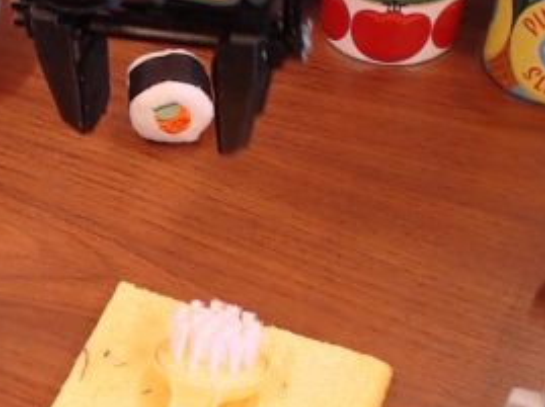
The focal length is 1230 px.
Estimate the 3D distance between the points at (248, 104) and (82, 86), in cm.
6.2
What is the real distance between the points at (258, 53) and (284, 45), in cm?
1.0
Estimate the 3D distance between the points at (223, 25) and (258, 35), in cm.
1.6
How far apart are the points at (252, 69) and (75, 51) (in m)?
0.063
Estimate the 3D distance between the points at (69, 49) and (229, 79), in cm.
5.5
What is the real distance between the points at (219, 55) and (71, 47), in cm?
5.3
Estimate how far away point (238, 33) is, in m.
0.385
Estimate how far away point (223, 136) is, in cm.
41.3
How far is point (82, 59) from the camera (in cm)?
42.1
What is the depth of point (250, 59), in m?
0.386
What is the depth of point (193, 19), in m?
0.399
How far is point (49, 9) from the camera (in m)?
0.404
